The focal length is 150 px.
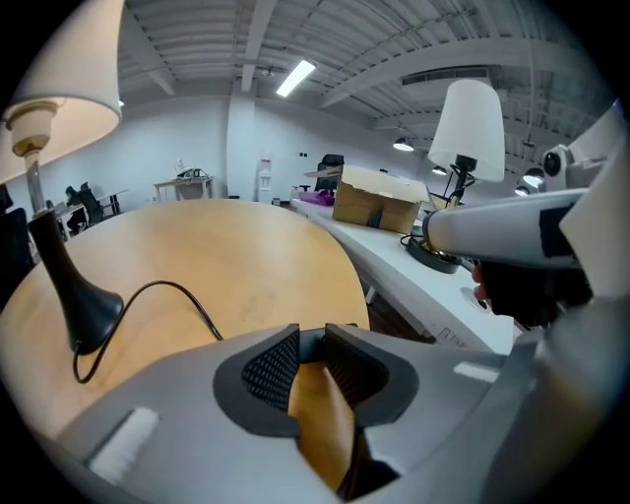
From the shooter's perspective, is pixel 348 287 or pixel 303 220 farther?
pixel 303 220

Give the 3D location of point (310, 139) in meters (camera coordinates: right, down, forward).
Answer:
(-0.106, -2.895, 3.358)

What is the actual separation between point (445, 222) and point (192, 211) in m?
0.718

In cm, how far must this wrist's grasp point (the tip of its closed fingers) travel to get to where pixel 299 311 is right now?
6.0

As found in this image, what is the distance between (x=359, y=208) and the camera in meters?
0.409

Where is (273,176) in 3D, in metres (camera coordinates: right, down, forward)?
(-1.057, -1.866, 3.489)

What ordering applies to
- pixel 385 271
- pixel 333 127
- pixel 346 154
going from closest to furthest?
pixel 385 271 < pixel 333 127 < pixel 346 154

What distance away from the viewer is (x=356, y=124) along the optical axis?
3511 mm

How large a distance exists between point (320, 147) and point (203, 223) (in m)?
4.236

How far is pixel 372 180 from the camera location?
13.87 inches

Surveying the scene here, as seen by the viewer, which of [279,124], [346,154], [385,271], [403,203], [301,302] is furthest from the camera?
[346,154]

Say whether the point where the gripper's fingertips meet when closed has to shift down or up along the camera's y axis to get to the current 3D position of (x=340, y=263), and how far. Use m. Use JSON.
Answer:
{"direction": "up", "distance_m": 0.029}

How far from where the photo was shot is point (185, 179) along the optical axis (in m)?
1.936

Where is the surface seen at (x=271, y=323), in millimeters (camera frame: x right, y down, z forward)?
(-45, 77, 142)

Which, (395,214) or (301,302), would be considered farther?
(395,214)

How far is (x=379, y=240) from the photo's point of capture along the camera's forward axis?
0.344 meters

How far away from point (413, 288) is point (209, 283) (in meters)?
0.303

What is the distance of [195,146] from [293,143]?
91.52 inches

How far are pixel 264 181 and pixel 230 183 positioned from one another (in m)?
0.791

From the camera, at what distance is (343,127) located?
135.71 inches

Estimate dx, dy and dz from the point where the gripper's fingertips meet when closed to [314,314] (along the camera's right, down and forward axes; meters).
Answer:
(-0.008, 0.020, 0.050)

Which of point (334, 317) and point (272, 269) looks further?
point (272, 269)

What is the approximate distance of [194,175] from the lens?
6.658 feet

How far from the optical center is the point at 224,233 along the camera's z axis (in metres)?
0.310

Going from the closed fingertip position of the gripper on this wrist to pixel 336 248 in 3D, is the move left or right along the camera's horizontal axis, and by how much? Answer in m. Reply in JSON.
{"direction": "right", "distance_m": 0.038}

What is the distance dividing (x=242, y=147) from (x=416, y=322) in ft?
12.831

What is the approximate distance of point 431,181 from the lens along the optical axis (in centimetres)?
453.7
